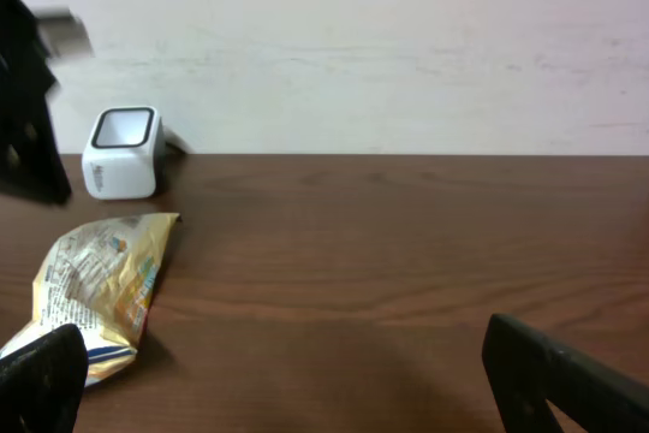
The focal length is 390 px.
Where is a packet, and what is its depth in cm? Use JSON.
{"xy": [93, 283], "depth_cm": 30.2}
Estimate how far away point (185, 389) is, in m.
0.27
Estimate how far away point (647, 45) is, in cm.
48.1
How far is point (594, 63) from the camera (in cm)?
49.6
